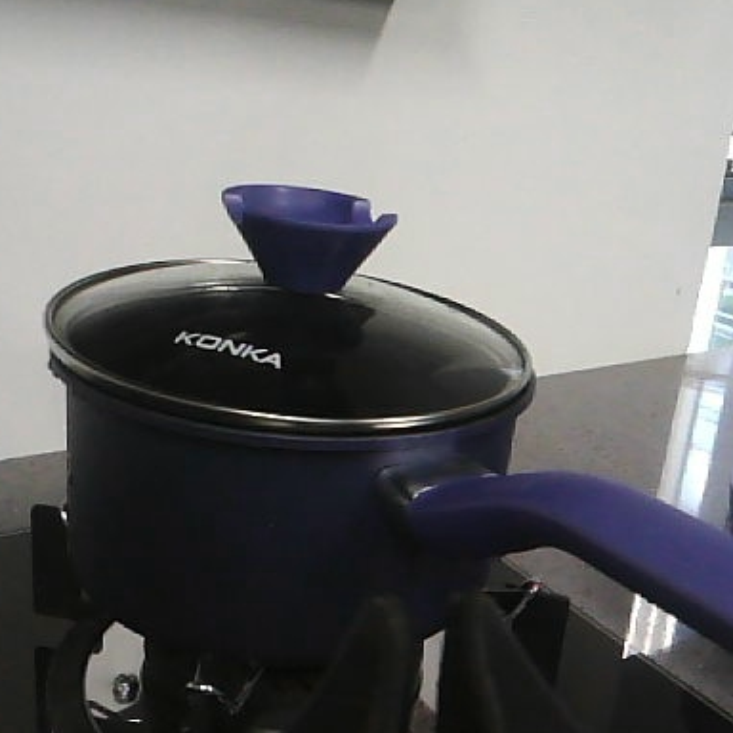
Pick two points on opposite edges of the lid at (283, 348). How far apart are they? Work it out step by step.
True size ≈ 15.8 cm
Edges: (45, 321), (531, 378)
Apparent size = sqrt((531 - 45)^2 + (378 - 321)^2) = 489 px
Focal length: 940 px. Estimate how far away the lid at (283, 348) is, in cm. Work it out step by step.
Depth = focal length * true size / apparent size = 940 * 15.8 / 489 = 30.4 cm
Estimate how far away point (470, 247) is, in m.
0.72
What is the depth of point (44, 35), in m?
0.50
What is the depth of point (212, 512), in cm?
26.7
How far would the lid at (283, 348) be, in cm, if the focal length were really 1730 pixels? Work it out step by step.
Depth = focal length * true size / apparent size = 1730 * 15.8 / 489 = 55.9 cm
